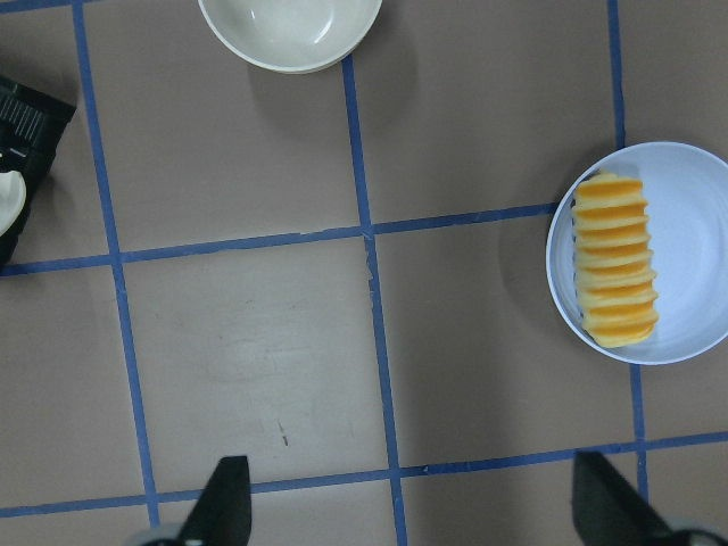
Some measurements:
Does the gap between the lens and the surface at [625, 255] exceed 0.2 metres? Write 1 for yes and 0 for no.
1
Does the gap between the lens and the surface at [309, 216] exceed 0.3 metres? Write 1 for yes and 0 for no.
1
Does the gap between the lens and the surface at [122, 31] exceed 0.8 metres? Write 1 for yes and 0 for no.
0
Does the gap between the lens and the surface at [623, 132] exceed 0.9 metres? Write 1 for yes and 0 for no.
0
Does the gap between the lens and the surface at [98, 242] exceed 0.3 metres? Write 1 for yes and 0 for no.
1
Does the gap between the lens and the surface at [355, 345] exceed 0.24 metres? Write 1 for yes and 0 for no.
1
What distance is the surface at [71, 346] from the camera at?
0.51 metres
